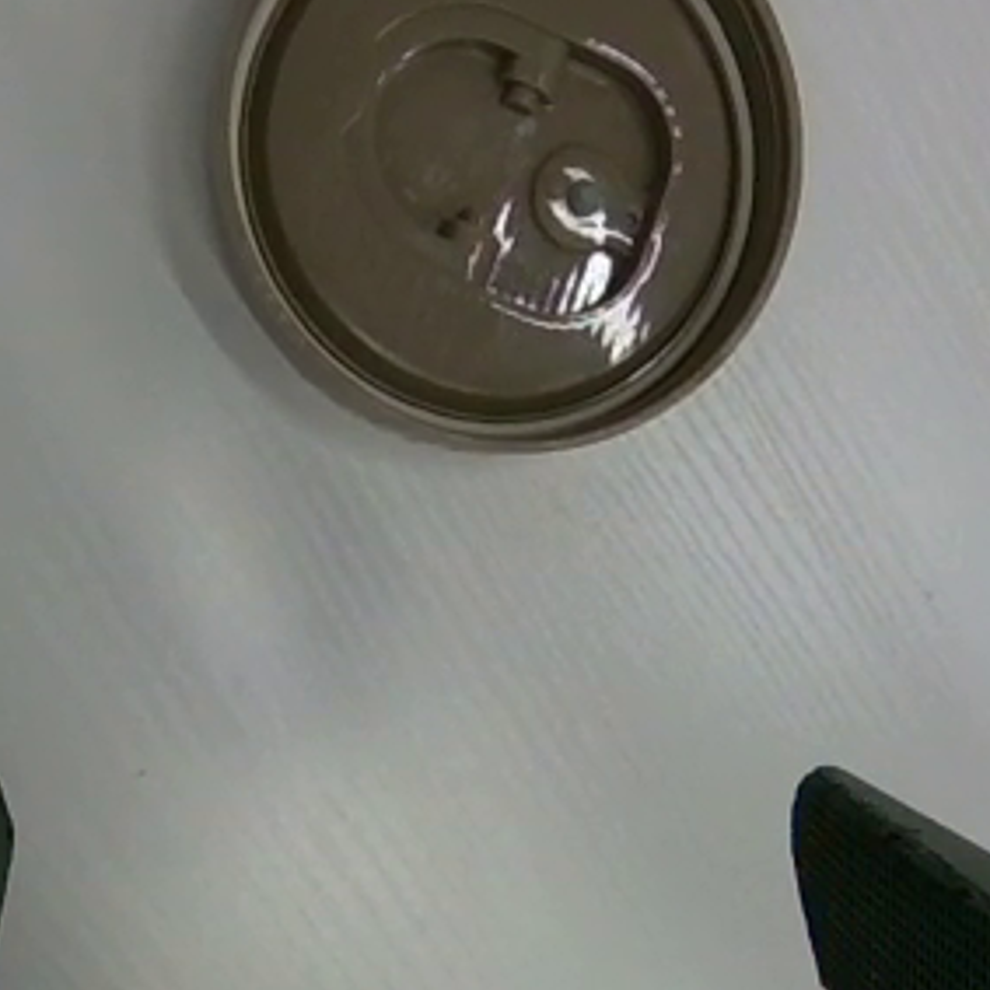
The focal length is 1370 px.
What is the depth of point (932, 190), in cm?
29.4
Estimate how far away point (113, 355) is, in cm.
26.0
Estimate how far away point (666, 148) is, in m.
0.27
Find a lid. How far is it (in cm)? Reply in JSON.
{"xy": [512, 138], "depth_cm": 26.9}
